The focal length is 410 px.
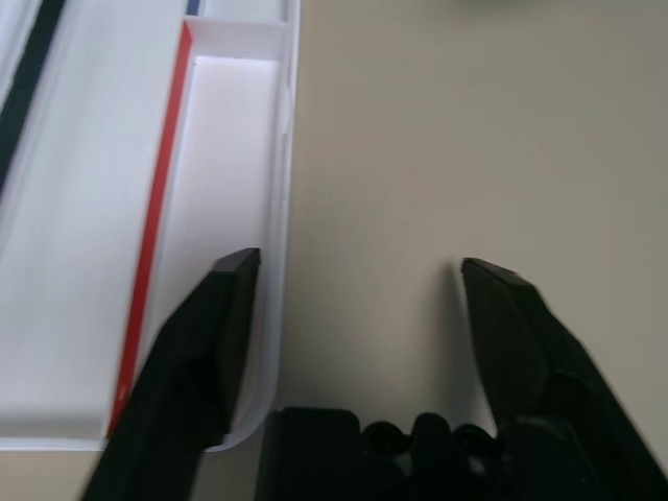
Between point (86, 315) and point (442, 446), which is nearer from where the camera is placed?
point (442, 446)

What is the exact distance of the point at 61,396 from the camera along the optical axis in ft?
0.358

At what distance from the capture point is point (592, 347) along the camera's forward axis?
12.4 centimetres

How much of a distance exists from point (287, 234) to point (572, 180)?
0.328ft

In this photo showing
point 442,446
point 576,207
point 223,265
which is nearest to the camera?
point 442,446

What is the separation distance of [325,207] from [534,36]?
0.381 feet

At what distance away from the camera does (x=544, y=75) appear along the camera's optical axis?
0.156m

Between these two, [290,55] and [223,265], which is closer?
[223,265]

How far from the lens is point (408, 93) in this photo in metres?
0.151

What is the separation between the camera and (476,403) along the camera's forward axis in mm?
116

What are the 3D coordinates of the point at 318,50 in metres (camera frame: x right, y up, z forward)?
(-0.005, 0.079, 0.159)

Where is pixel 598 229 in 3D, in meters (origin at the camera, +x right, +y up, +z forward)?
(0.089, 0.008, 0.137)

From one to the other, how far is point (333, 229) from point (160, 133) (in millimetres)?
69

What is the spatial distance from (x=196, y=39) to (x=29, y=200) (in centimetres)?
8.4

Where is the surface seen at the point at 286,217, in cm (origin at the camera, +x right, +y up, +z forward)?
(-1.5, 1.1, 13.3)

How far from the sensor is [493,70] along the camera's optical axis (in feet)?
0.511

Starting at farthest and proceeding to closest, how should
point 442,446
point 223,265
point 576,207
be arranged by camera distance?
point 576,207 > point 223,265 > point 442,446

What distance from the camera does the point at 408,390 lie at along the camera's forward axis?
114mm

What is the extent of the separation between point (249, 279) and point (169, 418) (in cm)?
4.6

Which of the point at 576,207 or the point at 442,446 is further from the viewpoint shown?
the point at 576,207

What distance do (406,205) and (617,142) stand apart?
0.086m

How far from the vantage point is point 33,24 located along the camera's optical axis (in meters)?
0.150

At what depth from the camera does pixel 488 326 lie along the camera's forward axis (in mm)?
105
